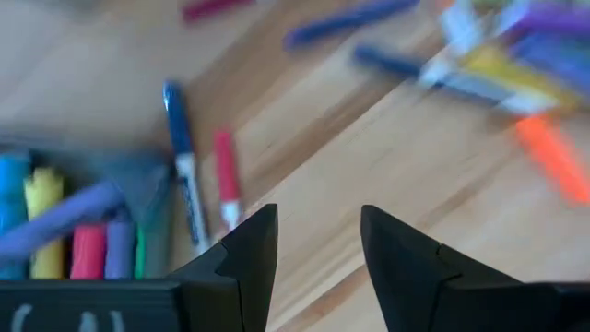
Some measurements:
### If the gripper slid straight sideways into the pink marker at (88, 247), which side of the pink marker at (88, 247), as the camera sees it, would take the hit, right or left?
right

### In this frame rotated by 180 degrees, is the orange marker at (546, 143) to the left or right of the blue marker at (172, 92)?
left

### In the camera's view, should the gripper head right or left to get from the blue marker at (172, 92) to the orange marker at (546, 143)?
right

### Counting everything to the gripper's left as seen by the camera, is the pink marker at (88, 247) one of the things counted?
yes

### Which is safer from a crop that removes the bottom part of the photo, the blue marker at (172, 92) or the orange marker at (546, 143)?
the blue marker

